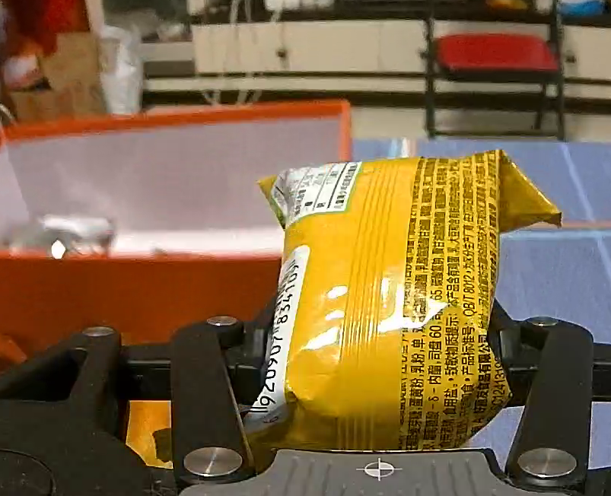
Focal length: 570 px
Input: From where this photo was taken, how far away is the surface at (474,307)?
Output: Depth: 10 cm.
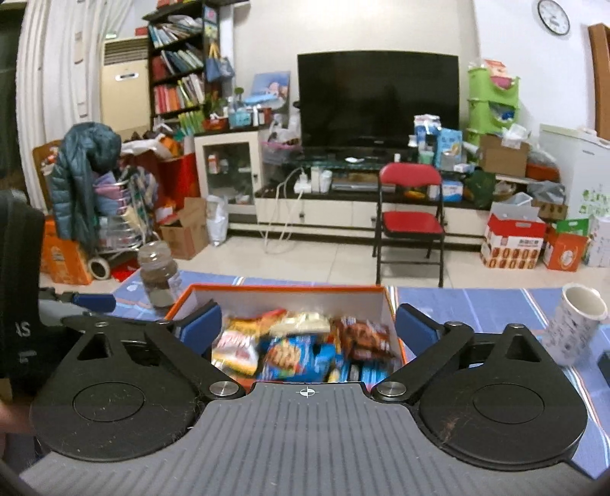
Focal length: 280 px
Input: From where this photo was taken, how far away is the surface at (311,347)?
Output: Depth: 31 cm.
